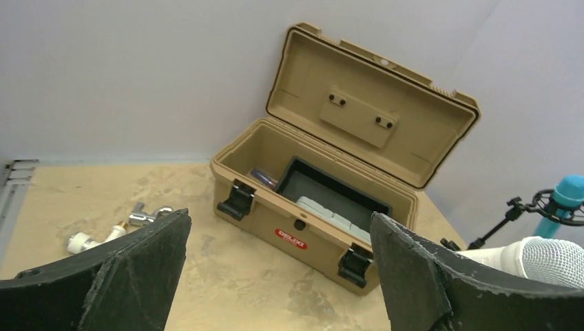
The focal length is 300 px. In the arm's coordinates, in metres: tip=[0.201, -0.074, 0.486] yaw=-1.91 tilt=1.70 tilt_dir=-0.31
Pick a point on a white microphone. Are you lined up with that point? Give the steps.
White microphone: pixel (538, 258)
Spot straight below the gripper: below the image
Error right in the image ≈ 0.234 m
Error up in the image ≈ 0.040 m
Image right, in the arm's axes = (cos(yaw), sin(yaw)) = (cos(-1.91), sin(-1.91)) = (-0.333, -0.943)
Image up, in the arm's axes = (-sin(yaw), cos(yaw)) = (0.943, -0.333)
Move = error right · image right + error up · image up = 0.234 · (-0.333, -0.943) + 0.040 · (0.943, -0.333) = (-0.040, -0.234) m
Goal = tip + move = (0.201, -0.074) + (-0.040, -0.234) = (0.161, -0.308) m
Length of the move = √((-0.040)² + (-0.234)²) = 0.237 m
Lined up (within 0.02 m)? 0.237 ≥ 0.02, so no
